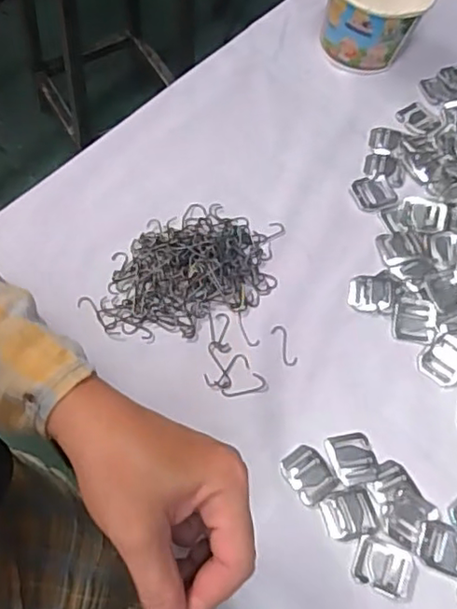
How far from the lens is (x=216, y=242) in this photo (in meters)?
0.479

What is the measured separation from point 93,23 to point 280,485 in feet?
5.961

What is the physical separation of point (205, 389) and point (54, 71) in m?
1.208

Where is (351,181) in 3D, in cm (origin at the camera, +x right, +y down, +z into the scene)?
(10.2, -10.9, 54.3)

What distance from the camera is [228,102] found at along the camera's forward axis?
572mm

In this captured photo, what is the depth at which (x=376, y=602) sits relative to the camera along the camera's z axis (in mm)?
405

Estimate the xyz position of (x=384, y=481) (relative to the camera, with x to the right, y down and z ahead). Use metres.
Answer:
(0.102, 0.120, 0.435)

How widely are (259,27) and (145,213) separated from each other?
10.23 inches

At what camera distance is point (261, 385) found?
450mm

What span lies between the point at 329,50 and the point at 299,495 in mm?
409

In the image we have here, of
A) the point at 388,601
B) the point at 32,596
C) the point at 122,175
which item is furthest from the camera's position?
the point at 122,175

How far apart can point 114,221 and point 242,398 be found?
0.184 meters

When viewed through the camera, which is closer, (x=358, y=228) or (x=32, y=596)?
(x=32, y=596)

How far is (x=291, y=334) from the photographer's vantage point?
1.556ft

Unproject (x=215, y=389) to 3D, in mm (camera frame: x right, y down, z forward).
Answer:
(-13, 61, 442)

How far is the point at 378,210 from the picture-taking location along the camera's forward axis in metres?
0.531

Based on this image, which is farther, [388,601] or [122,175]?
[122,175]

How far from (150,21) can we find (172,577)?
6.200 ft

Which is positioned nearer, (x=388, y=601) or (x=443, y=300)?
(x=388, y=601)

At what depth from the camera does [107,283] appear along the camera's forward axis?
472 mm

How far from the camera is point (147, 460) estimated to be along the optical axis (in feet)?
0.870

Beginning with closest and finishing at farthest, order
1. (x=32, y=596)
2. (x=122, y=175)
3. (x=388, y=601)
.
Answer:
(x=388, y=601)
(x=32, y=596)
(x=122, y=175)

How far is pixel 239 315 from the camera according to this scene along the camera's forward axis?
18.76 inches
